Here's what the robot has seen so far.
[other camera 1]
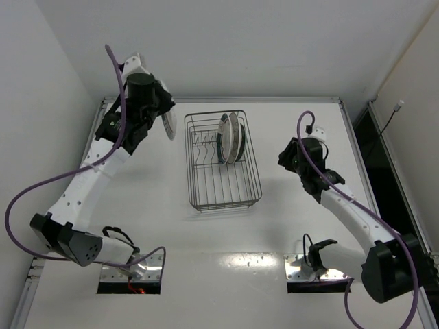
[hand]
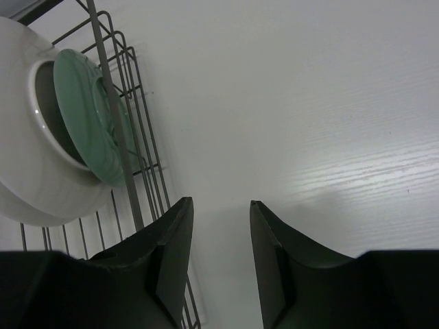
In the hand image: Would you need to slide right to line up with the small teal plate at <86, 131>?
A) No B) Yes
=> A
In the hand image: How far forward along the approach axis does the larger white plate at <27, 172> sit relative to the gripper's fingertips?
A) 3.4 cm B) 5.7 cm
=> B
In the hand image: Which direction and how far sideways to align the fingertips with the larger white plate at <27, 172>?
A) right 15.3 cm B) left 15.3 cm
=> B
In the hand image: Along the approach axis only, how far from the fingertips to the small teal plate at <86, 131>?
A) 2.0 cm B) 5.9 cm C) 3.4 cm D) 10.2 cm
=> D
